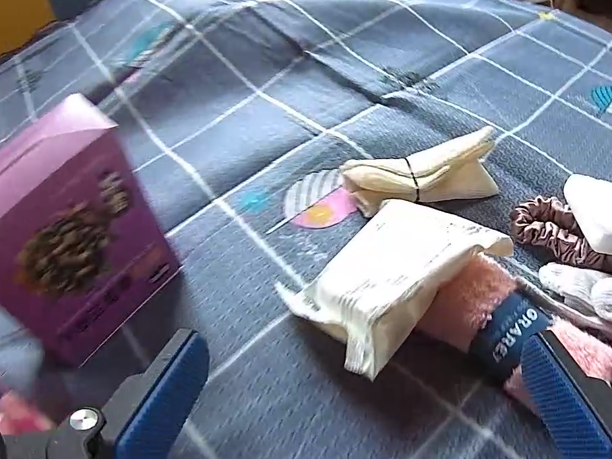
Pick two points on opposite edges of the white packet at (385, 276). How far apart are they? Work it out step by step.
True size ~ 8.6 cm
Endpoints: (325, 331), (453, 215)
Apparent size = sqrt((453 - 325)**2 + (331 - 215)**2) = 173 px
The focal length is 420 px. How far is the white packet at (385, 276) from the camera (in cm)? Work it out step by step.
Depth = focal length * true size / apparent size = 420 * 8.6 / 173 = 20.9 cm
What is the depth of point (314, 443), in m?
0.181
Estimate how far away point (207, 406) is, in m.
0.191
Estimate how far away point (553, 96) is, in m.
0.374
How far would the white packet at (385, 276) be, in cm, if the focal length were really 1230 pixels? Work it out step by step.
Depth = focal length * true size / apparent size = 1230 * 8.6 / 173 = 61.1 cm
